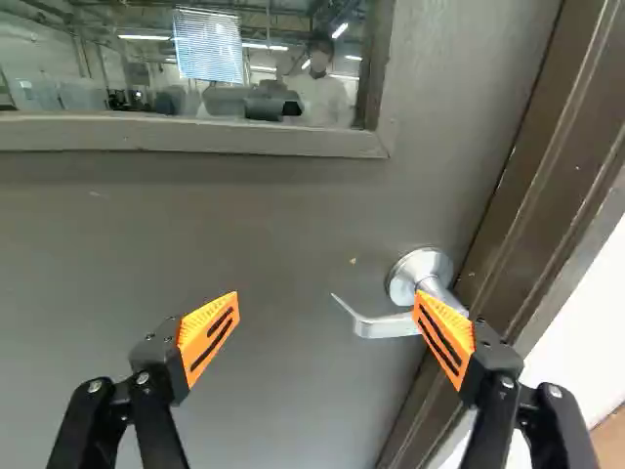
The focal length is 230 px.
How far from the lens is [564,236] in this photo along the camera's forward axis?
202 mm

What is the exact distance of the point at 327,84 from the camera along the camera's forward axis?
18.4 cm

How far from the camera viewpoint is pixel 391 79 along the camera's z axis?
175 millimetres

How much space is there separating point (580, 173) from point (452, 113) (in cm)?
11.5

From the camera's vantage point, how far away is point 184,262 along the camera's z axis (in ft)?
0.722

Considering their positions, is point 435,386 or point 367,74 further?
point 435,386

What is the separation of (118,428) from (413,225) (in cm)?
26.7

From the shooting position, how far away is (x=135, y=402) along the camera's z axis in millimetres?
94

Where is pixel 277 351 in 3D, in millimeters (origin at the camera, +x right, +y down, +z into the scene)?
(-56, 140, 305)

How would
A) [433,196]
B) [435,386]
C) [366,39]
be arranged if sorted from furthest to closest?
[435,386] > [433,196] > [366,39]

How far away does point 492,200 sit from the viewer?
256 millimetres

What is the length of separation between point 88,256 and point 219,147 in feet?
0.506

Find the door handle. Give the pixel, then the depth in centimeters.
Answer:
(386,325), 22.2 centimeters

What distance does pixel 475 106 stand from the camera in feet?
0.675

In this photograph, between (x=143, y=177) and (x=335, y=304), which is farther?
(x=335, y=304)

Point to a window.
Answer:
[216, 82]

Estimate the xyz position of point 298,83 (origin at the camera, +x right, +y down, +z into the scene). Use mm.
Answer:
(-17, -126, 181)

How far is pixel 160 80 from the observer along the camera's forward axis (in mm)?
164

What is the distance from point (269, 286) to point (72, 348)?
0.719 feet
